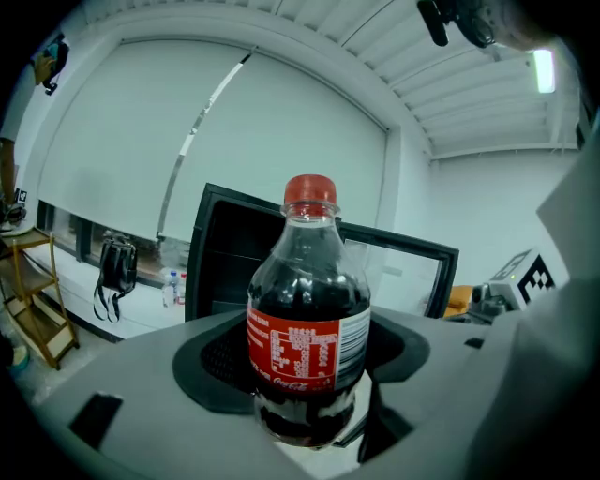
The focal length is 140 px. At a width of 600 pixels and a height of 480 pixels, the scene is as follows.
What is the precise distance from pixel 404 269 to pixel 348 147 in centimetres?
119.6

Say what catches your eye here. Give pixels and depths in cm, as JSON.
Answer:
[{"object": "bottle", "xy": [307, 319], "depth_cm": 5.3}, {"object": "black fridge", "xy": [234, 271], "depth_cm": 60.9}]

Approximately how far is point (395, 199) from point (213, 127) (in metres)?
1.63

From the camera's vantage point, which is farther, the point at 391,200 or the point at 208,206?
the point at 391,200

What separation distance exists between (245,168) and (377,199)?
4.133ft

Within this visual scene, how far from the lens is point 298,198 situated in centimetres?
7.9

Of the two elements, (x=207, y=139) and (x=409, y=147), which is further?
(x=409, y=147)

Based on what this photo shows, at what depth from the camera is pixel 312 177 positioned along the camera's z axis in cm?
8.0

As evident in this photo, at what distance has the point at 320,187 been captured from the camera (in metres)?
0.08

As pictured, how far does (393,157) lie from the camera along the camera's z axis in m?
1.28

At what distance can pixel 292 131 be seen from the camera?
914 millimetres

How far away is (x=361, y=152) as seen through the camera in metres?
1.20

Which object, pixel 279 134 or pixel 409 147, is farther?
pixel 409 147

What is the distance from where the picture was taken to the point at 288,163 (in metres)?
0.93

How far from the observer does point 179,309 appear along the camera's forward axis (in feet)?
2.14

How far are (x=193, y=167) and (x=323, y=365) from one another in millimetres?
1050

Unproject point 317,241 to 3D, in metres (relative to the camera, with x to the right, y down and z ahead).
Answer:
(0.008, 0.001, 0.072)

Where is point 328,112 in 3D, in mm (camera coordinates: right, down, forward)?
(249, -1156, 1013)
